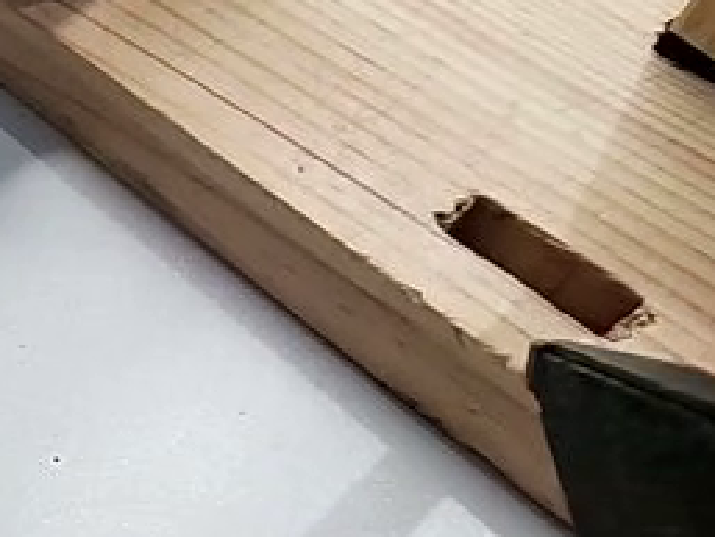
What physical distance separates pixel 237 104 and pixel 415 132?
0.127 ft

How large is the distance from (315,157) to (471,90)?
4.6 centimetres

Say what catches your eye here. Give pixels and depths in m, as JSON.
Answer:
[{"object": "board", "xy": [374, 59], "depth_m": 0.203}]

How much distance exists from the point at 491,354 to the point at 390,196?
3.9 cm

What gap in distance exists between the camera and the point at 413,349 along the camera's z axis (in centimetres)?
16.2

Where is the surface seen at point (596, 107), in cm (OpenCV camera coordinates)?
(5.2, -3.6, 20.9)

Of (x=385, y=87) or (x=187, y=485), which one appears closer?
(x=187, y=485)

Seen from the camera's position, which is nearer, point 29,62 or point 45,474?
point 45,474

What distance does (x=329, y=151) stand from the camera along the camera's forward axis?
0.18 meters

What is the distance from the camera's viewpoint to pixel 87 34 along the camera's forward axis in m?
0.19

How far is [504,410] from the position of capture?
0.16m

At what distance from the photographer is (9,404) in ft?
0.48

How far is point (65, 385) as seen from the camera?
0.503 ft

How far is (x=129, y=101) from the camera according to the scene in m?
0.18

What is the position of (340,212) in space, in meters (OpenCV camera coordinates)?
(-0.004, -0.011, 0.168)

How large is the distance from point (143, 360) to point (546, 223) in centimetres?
8.4

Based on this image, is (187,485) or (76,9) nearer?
(187,485)

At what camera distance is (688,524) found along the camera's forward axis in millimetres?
73
